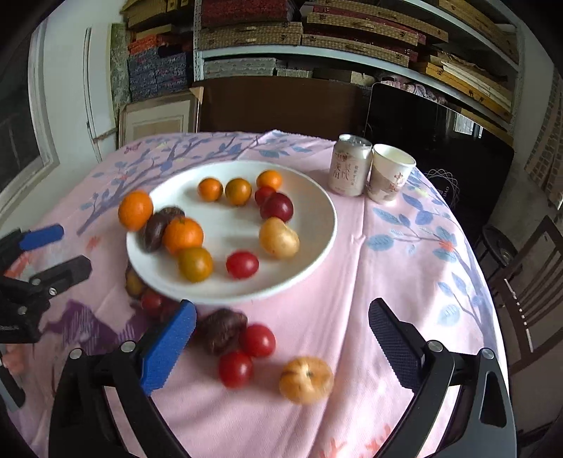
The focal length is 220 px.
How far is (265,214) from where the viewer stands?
0.25 m

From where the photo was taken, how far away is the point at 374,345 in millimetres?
169

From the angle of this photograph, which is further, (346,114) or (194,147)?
(346,114)

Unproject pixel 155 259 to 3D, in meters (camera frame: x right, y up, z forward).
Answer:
(-0.143, -0.021, 0.212)

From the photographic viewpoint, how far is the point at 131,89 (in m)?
0.95

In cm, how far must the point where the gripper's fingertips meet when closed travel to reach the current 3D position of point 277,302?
7.7

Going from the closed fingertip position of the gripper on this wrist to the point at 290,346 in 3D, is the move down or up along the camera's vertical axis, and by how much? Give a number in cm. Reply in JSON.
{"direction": "down", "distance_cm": 5.5}

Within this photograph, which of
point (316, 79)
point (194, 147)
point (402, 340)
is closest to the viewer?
point (402, 340)

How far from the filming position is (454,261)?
228 millimetres

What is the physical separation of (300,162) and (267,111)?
0.74 meters

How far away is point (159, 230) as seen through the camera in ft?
0.67

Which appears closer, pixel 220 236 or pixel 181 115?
pixel 220 236

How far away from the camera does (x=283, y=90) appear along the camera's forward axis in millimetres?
875

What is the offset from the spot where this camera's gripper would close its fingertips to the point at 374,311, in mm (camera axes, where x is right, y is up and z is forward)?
(47, -1, -27)

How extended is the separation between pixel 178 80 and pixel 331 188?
4.173 ft

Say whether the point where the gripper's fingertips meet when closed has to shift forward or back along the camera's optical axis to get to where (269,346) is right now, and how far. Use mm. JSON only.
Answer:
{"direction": "forward", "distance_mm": 25}

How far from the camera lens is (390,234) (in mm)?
272

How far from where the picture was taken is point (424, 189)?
14.38 inches

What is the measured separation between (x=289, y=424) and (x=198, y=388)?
3.10 inches

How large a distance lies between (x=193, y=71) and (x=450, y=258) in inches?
53.87

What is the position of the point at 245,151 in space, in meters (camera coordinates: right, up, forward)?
(-0.080, 0.187, 0.428)

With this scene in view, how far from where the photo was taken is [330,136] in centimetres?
97.5

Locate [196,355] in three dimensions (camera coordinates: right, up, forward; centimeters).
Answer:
(-7.5, -10.0, 15.9)

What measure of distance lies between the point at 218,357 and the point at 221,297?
5.3 centimetres

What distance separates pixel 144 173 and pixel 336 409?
49.1cm

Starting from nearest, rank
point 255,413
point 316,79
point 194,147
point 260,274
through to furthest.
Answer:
point 255,413, point 260,274, point 194,147, point 316,79

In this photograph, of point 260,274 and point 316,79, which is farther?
point 316,79
